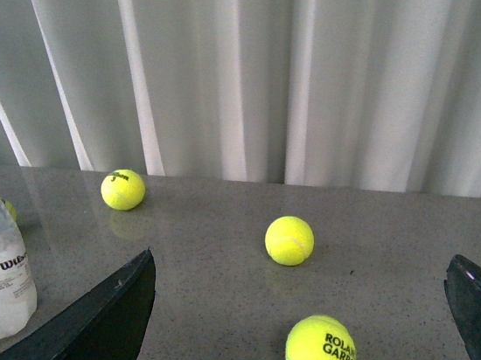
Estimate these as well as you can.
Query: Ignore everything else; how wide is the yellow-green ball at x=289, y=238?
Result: 6.5cm.
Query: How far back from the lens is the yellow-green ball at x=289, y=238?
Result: 45.3cm.
